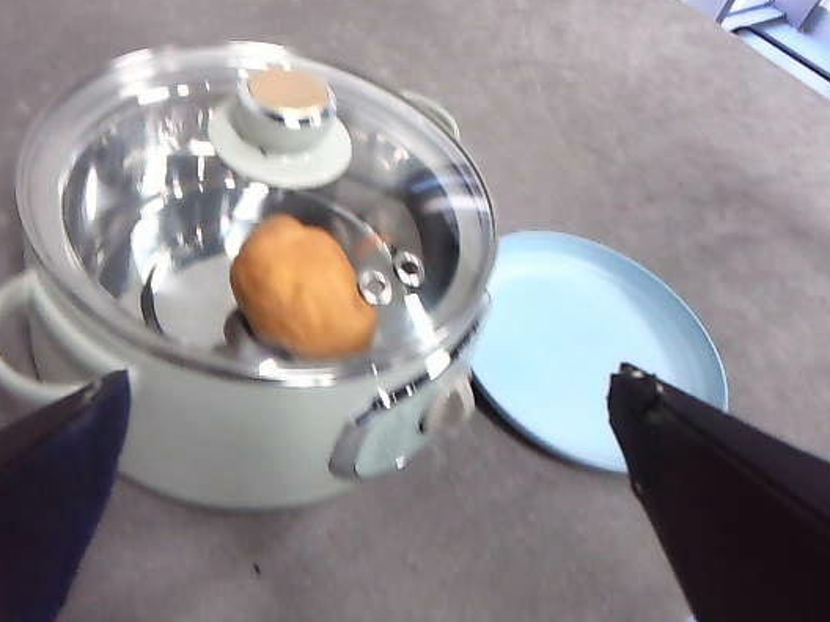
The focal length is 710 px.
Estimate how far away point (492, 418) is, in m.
0.465
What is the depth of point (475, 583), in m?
0.390
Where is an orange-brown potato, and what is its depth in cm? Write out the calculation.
Location: (293, 277)
Edge pixels: (249, 321), (349, 265)
Size in pixels = √((349 − 249)² + (321 − 265)²) = 115 px
Physical size ≈ 6.3 cm
Depth = focal length × physical size / size in pixels = 710 × 6.3 / 115 = 38.9 cm
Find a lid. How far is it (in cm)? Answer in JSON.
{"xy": [157, 165], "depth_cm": 42.8}
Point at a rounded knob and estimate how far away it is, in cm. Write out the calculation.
Location: (286, 118)
Edge pixels: (240, 107), (334, 115)
Size in pixels = √((334 − 240)² + (115 − 107)²) = 94 px
Physical size ≈ 4.3 cm
Depth = focal length × physical size / size in pixels = 710 × 4.3 / 94 = 32.5 cm
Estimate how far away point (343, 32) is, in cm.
76.3
